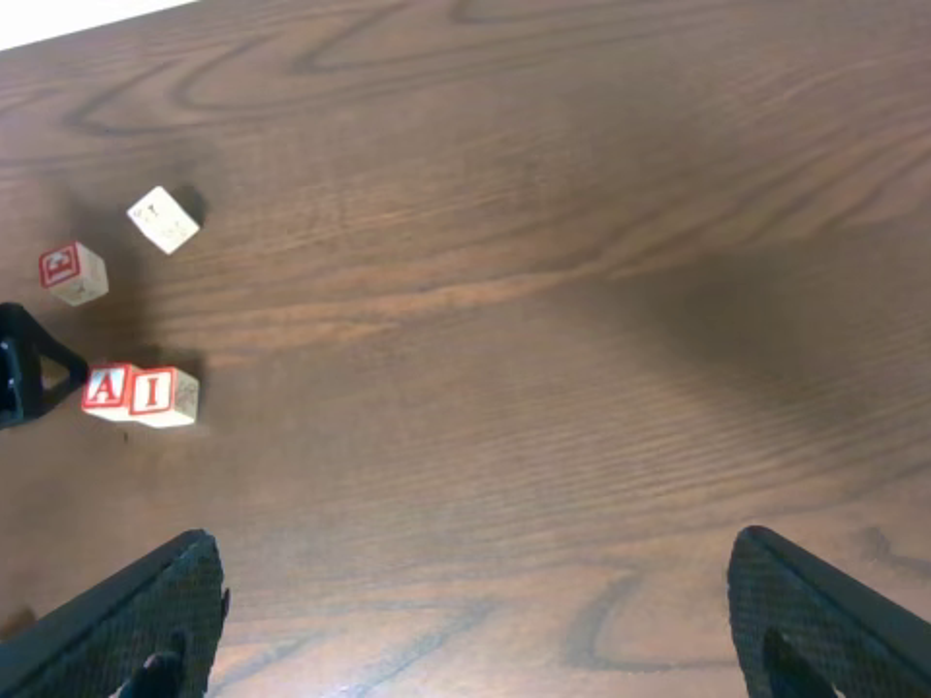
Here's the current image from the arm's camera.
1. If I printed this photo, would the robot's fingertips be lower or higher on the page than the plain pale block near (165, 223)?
Lower
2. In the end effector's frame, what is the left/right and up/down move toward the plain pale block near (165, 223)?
8.4 inches to the left, 1.3 inches down
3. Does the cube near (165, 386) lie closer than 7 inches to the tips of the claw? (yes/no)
No
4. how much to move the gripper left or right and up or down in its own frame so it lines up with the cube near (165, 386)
7.5 inches to the left, 4.5 inches down
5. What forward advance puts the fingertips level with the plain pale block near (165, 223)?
Around 14.3 inches
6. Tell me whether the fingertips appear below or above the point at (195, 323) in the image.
Below
